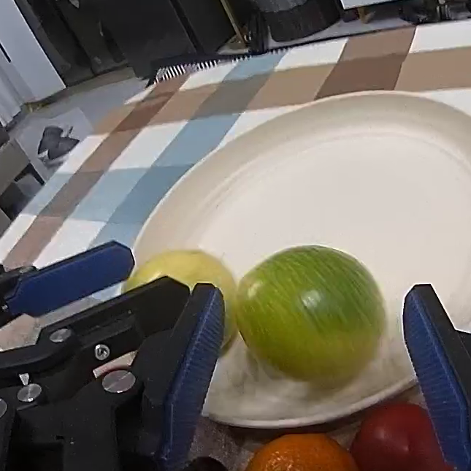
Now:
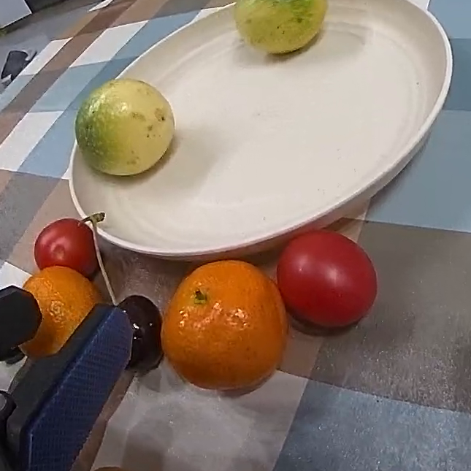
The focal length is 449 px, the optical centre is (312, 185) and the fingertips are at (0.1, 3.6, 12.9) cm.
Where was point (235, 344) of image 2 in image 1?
out of view
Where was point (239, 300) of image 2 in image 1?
out of view
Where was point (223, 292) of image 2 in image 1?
out of view
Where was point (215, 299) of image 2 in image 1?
out of view
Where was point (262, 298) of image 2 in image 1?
out of view
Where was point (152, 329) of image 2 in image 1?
out of view
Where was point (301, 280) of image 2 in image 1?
[380, 455]
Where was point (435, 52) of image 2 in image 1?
out of view
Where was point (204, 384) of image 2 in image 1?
out of view
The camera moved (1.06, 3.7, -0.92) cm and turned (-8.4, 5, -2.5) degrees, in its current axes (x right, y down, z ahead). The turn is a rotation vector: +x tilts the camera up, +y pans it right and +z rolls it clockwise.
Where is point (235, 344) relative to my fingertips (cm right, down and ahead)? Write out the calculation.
Match in image 1: out of view, so can't triangulate
Estimated depth ≈ 13.0 cm
Right of the camera ≈ -2.3 cm
Down from the camera ≈ 4.9 cm
Offset = (right, down, depth) − fingertips = (-2.3, 4.9, 13.0) − (0.1, 3.6, 12.9) = (-2.4, 1.3, 0.1) cm
Between the fingers? maybe
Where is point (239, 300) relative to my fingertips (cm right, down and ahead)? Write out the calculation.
Match in image 1: out of view, so can't triangulate
Estimated depth ≈ 13.7 cm
Right of the camera = (x − centre x) × depth / focal length = (239 − 312) × 13.7 / 449 = -2.2 cm
Down from the camera = (y − centre y) × depth / focal length = (300 − 185) × 13.7 / 449 = 3.5 cm
Offset = (right, down, depth) − fingertips = (-2.2, 3.5, 13.7) − (0.1, 3.6, 12.9) = (-2.3, -0.1, 0.8) cm
Between the fingers? maybe
